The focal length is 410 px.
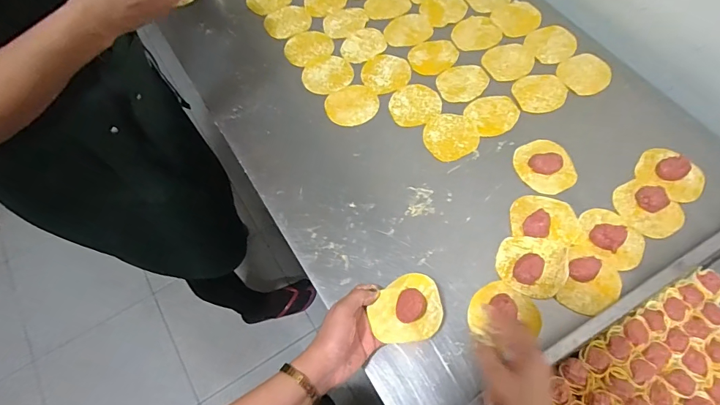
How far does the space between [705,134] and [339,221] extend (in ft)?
1.790

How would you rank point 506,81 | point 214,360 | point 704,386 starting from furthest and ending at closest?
point 214,360
point 506,81
point 704,386

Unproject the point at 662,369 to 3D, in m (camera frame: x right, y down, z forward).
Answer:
(0.323, 0.179, 0.426)

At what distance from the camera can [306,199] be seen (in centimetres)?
57.8

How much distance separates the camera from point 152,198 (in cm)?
67.2

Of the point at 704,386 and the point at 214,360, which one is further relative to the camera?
the point at 214,360

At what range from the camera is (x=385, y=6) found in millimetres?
741

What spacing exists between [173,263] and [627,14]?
2.917ft

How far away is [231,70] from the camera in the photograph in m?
0.676

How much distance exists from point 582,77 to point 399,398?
55.3cm

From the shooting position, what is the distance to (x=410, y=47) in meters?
0.694

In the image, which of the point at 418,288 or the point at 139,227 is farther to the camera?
the point at 139,227

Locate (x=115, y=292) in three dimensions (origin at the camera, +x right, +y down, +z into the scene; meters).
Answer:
(-0.825, 0.304, 1.381)

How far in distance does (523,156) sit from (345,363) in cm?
37.9

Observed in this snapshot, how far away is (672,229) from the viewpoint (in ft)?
1.741

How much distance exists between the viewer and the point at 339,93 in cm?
65.4

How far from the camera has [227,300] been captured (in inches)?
46.17

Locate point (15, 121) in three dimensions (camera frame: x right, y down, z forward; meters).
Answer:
(-0.352, -0.082, 0.424)

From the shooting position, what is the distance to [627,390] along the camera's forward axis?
1.365ft

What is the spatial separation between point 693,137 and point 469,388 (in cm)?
50.4

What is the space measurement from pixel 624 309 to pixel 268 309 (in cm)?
100.7

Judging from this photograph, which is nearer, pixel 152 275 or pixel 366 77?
pixel 366 77

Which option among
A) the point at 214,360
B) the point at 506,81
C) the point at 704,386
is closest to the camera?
the point at 704,386
